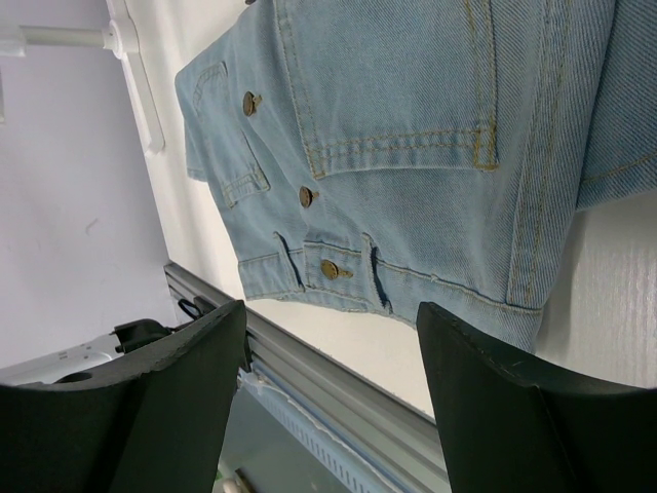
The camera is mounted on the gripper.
Need the closer of the spot at pixel (512, 257) and the spot at pixel (530, 421) to the camera.
=> The spot at pixel (530, 421).
400 millimetres — is the spot at pixel (635, 343) closer than that to the camera?
=> Yes.
How far off is the spot at pixel (363, 447) from whoever took this picture? A rough figure will do. Say it as you would aloud.
=> Three hundred seventy-eight millimetres.
How far is the spot at pixel (143, 397) from where the picture was taken? A rough figure will do. Say it as you would aloud.
=> Seventy-three millimetres.
How far away does the spot at pixel (348, 266) sit from the point where this was shot? A rough figure will do. Say it as you would aloud.
=> Two hundred eighty-three millimetres.
Tell me the distance between the camera and the spot at pixel (244, 368). A rough figure will do. Say it as you would aloud.
=> Five hundred sixty-nine millimetres.
